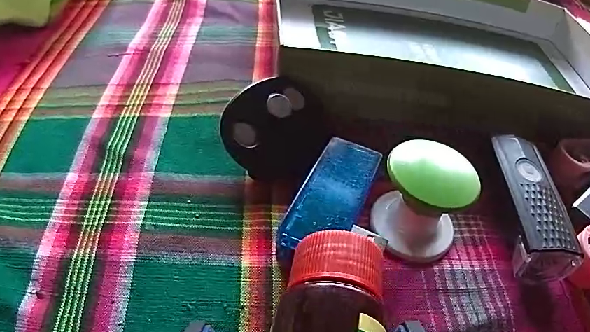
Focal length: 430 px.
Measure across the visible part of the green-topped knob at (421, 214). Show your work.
Actual size ≈ 4.3 cm
Edge pixels: (408, 259), (443, 144)
Size in the image = sqrt((443 - 408)^2 + (259 - 144)^2) = 120 px
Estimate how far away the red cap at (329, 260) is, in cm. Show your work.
Actual size ≈ 2.5 cm
Edge pixels: (293, 256), (381, 268)
Size in the image = sqrt((381 - 293)^2 + (268 - 256)^2) = 89 px
Distance = focal length * actual size / size in the image = 430 * 2.5 / 89 = 12.1 cm
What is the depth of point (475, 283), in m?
0.150
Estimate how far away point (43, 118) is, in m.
0.181
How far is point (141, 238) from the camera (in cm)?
14.5
